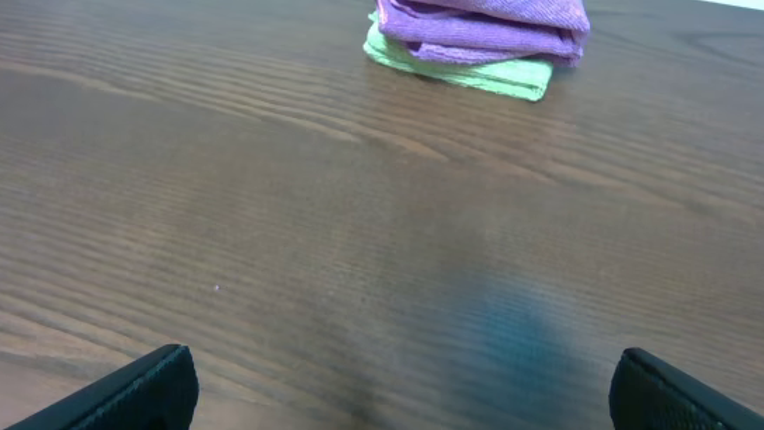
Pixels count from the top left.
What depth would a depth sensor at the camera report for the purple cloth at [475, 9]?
approximately 12.4 inches
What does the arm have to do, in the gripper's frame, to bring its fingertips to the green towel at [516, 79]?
3.6 inches right, 0.3 inches up and 11.5 inches forward
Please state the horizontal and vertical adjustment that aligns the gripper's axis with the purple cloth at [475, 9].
2.1 inches right and 2.3 inches up
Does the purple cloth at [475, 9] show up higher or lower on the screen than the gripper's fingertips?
higher
